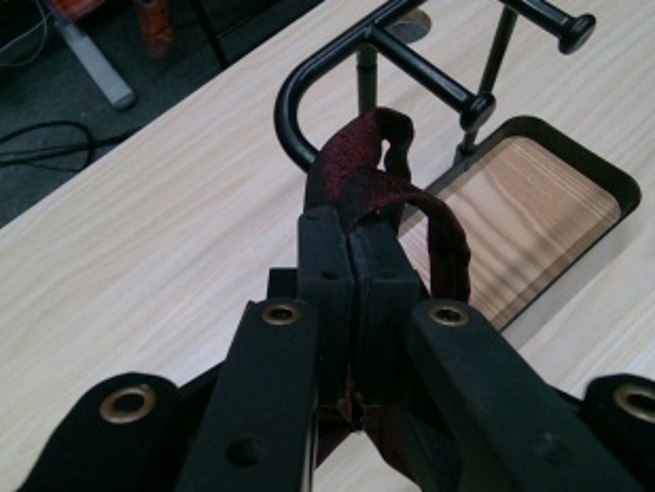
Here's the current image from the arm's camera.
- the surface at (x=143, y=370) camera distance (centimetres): 31.0
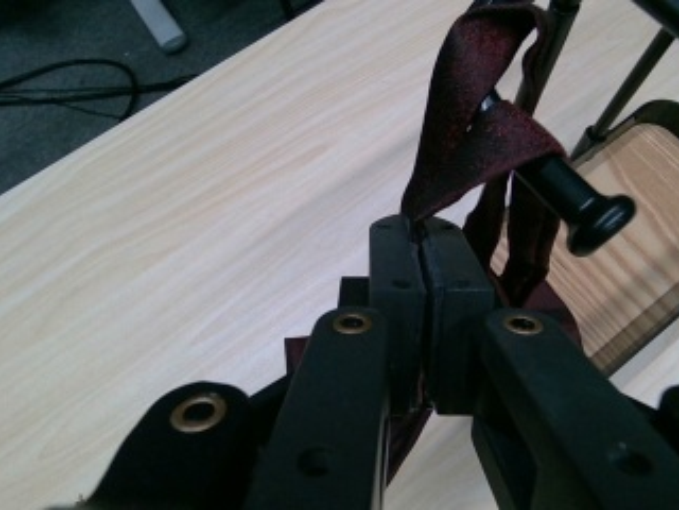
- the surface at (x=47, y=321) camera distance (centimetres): 29.9
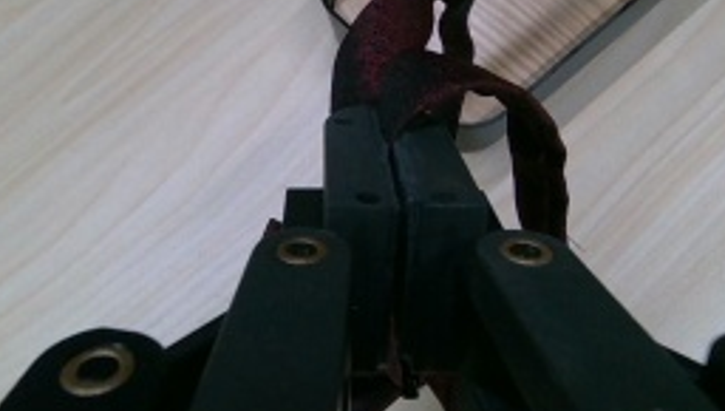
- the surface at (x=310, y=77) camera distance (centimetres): 27.4
